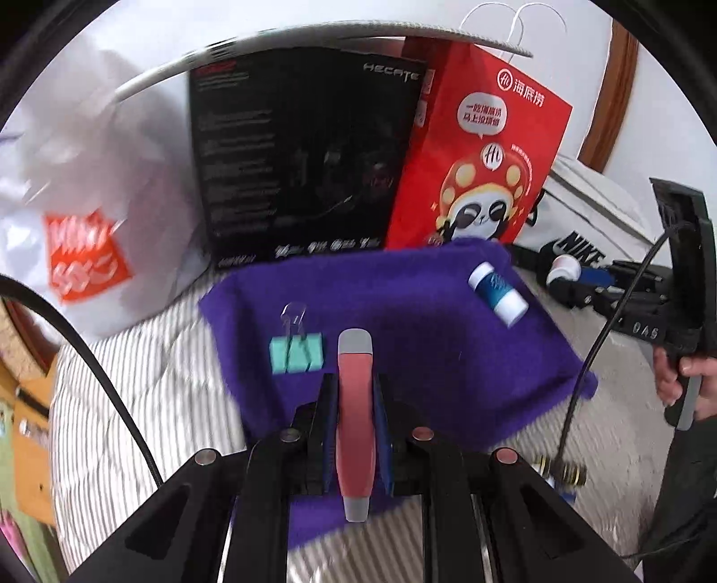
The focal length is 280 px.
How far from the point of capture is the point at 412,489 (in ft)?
0.203

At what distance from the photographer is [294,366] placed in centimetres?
21.8

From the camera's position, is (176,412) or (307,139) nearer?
(176,412)

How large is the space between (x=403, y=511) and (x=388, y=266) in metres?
0.232

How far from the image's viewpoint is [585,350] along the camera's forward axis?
287 mm

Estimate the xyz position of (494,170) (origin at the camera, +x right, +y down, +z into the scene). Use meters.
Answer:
(0.170, -0.167, 0.266)

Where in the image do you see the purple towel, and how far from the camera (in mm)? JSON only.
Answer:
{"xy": [403, 305], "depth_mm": 282}

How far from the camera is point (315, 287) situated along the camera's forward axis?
265 millimetres

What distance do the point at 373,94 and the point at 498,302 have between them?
25.0 centimetres

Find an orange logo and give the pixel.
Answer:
[85, 215]

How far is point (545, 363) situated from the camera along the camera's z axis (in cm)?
25.6

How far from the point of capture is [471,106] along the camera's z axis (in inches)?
7.82

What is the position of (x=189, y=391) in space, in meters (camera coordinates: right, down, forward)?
(-0.141, 0.070, 0.199)

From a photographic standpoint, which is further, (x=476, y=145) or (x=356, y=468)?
(x=476, y=145)

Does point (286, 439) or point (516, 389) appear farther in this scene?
point (516, 389)

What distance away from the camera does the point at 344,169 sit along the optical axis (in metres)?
0.241

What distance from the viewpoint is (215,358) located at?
223 millimetres

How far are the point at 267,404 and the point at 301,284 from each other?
0.119 metres

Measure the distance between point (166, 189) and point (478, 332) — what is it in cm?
33.2
